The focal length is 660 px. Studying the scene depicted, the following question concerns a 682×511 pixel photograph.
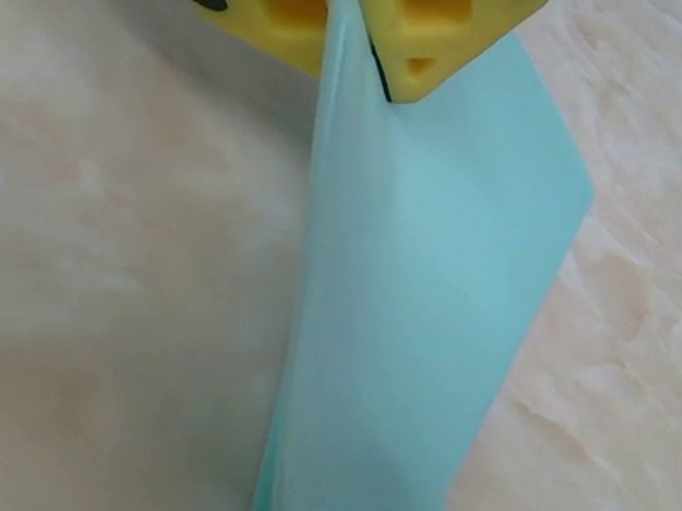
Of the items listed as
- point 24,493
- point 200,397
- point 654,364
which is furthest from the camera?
point 654,364

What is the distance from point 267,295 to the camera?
0.130 metres

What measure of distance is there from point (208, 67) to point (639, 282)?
0.129m

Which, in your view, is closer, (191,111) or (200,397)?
(200,397)

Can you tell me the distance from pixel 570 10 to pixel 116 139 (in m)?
0.172

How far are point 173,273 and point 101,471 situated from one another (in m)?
0.038

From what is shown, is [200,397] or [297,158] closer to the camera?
[200,397]

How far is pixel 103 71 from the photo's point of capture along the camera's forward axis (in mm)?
133

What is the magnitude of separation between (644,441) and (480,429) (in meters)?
0.049

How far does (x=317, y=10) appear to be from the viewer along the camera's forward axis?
0.103 metres

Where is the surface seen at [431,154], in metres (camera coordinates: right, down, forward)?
(0.019, -0.022, 0.147)

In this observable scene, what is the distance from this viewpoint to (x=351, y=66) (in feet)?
0.346

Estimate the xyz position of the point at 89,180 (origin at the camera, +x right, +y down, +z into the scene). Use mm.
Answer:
(-47, -14, 121)

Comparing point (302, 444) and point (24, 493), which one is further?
point (302, 444)

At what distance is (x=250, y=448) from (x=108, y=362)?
0.029m

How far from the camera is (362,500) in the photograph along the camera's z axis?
0.385ft

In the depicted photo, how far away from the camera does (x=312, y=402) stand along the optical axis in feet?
0.398

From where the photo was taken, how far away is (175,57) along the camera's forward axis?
0.473ft

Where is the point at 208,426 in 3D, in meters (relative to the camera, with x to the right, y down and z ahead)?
(-0.023, 0.030, 0.112)

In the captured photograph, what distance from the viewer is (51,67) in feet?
0.420

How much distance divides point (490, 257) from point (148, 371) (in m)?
0.085

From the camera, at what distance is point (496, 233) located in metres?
0.162

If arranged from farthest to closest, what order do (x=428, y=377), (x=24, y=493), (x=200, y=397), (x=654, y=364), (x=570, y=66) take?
(x=570, y=66) > (x=654, y=364) > (x=428, y=377) > (x=200, y=397) > (x=24, y=493)
